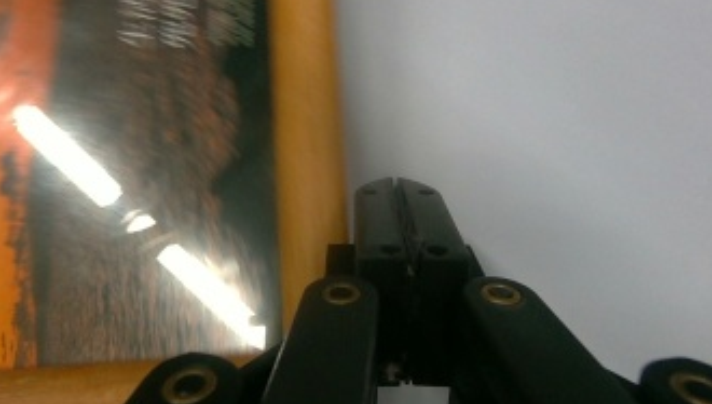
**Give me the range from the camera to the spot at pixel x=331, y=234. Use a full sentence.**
The spot at pixel x=331, y=234 sits 102mm from the camera.

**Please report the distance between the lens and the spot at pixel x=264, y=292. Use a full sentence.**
Seen from the camera, the spot at pixel x=264, y=292 lies at a depth of 103mm.

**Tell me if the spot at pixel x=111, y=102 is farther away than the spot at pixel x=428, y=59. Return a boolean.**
False

